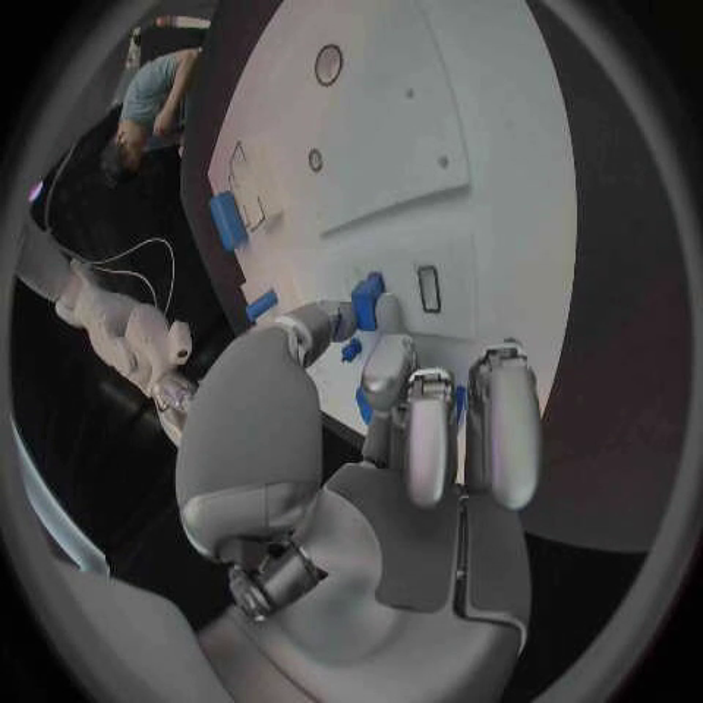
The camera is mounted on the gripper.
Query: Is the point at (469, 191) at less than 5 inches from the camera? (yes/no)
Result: Yes
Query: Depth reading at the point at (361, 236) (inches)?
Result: Approx. 5.0 inches
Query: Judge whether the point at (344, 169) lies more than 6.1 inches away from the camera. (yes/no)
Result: No
